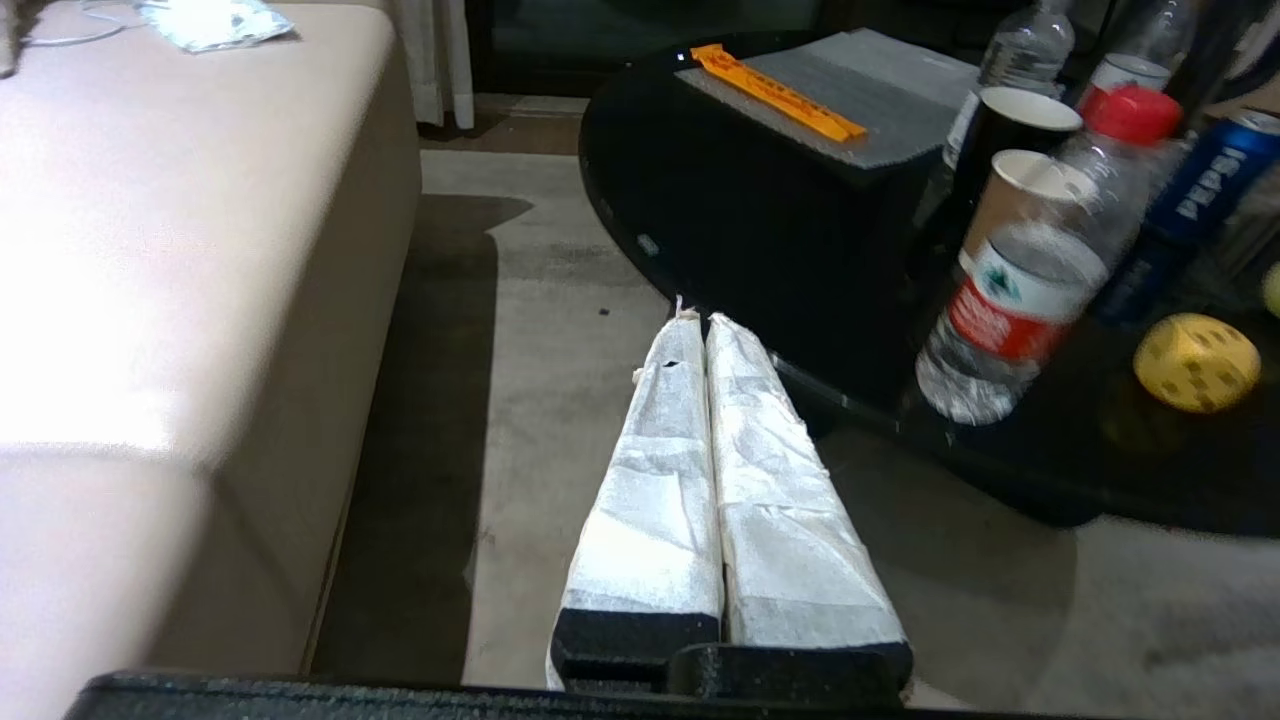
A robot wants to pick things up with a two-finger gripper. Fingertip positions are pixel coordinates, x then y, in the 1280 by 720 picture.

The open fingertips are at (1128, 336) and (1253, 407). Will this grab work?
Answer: Yes

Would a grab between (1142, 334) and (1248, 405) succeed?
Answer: Yes

